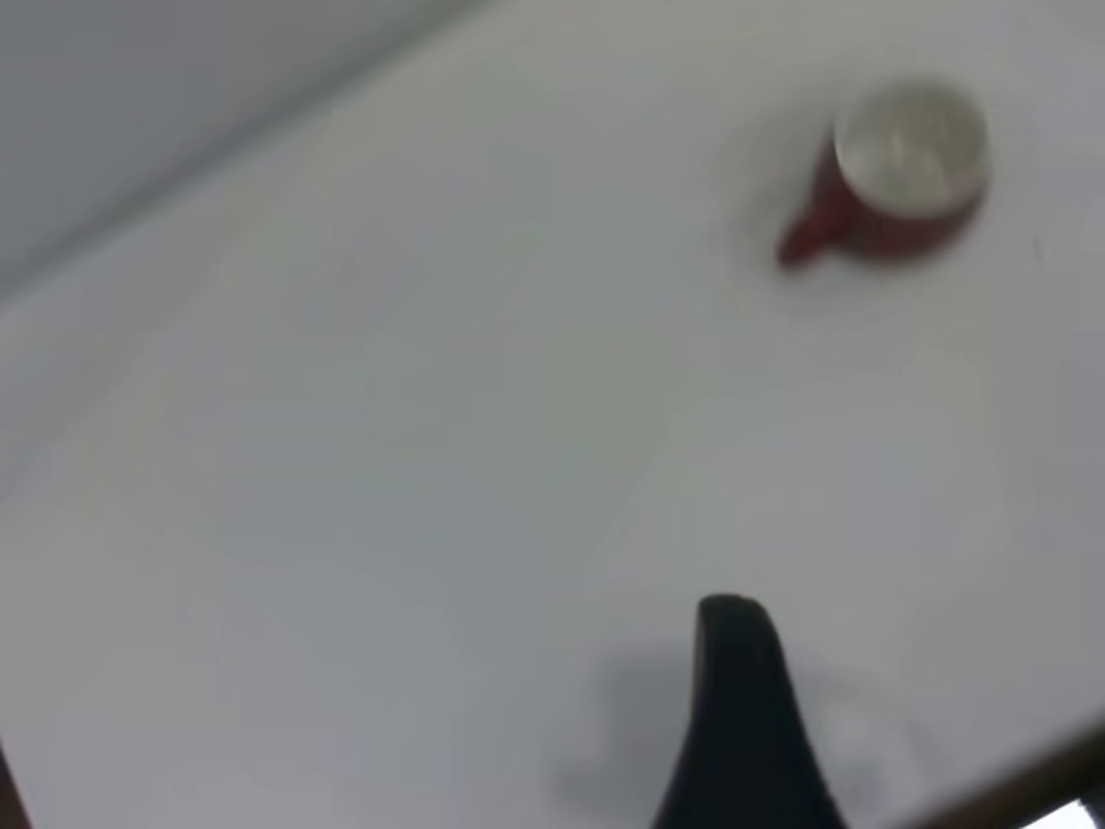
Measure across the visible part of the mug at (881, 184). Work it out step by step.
Real size ≈ 9.3 cm
Edges: (874, 93), (888, 258)
Apparent size = √((888 - 874)² + (258 - 93)²) = 166 px
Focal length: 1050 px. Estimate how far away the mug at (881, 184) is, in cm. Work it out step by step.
Depth = focal length · real size / apparent size = 1050 · 9.3 / 166 = 58.8 cm
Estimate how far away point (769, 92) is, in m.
0.666
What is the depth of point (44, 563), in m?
0.684
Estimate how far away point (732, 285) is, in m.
0.645
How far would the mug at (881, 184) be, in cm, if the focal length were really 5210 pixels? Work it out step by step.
Depth = focal length · real size / apparent size = 5210 · 9.3 / 166 = 291.9 cm
